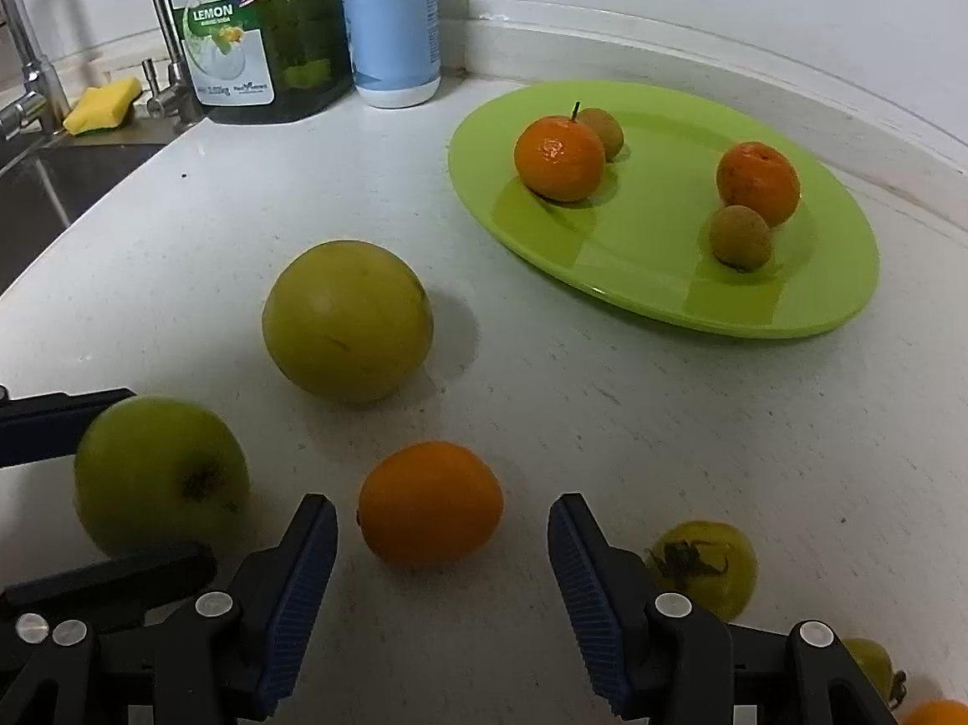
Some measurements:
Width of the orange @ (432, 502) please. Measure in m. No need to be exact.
approx. 0.04m
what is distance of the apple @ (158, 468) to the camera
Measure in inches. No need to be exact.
approx. 4in
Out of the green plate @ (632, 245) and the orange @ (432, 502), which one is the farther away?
the green plate
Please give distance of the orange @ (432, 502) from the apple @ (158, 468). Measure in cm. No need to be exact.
approx. 6cm
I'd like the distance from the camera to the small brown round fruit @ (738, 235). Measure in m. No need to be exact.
approx. 0.18m
